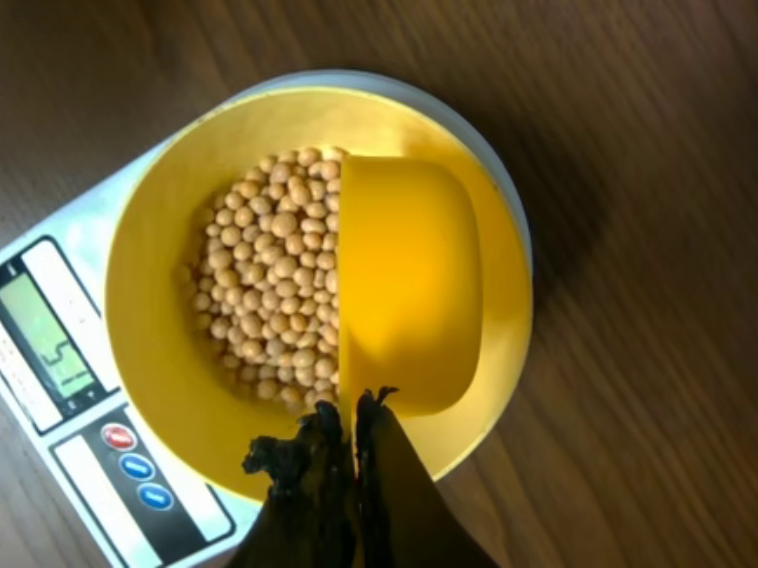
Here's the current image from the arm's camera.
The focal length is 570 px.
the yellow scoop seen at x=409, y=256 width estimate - 29 mm
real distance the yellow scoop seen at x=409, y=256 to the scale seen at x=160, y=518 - 182 mm
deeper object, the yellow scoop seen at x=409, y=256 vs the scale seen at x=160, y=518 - the scale
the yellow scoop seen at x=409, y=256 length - 55 mm
